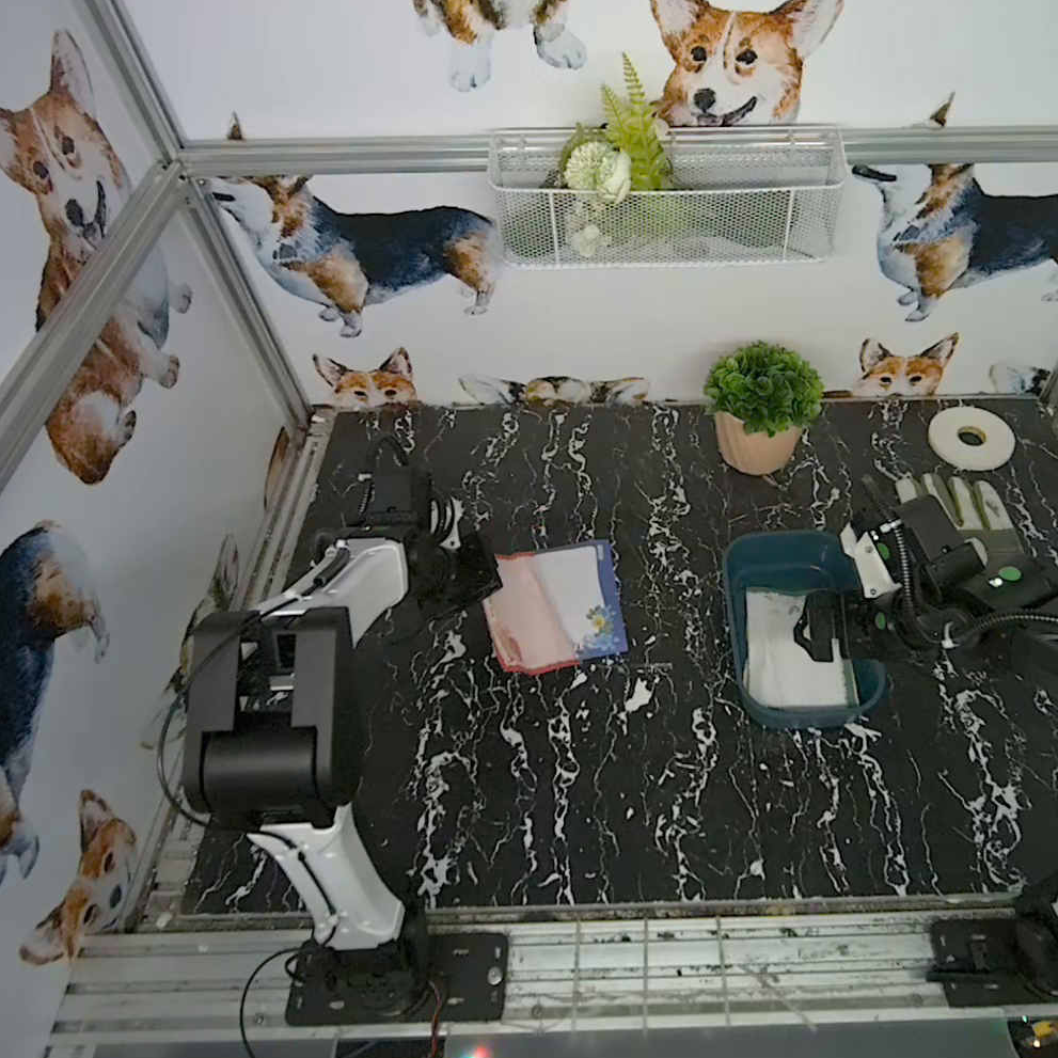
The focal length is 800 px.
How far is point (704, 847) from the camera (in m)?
0.832
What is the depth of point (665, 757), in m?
0.892
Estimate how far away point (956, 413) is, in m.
1.224
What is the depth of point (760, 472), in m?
1.145
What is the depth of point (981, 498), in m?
1.101
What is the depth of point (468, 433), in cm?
121.6
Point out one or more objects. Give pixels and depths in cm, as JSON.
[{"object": "green artificial potted plant", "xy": [768, 388], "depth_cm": 101.8}, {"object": "beige ribbed plant pot", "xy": [745, 449], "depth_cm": 109.9}, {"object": "white tape roll", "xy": [963, 439], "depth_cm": 118.2}]
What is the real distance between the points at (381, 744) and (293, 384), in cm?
58.5
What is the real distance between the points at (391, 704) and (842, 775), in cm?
52.1
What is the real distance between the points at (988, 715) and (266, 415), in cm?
108.4
